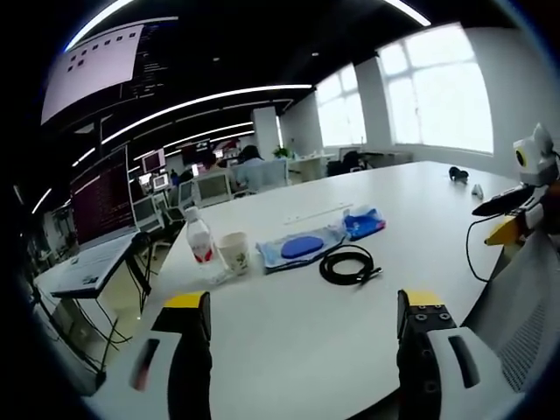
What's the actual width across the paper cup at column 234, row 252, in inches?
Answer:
Around 2.2 inches across.
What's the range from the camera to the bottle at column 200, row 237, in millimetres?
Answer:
340 millimetres or so.
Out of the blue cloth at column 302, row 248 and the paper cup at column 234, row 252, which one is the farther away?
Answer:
the blue cloth
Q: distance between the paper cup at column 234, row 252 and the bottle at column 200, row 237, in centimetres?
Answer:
approx 8.1 centimetres
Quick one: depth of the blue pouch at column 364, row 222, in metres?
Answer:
Close to 0.522 metres.
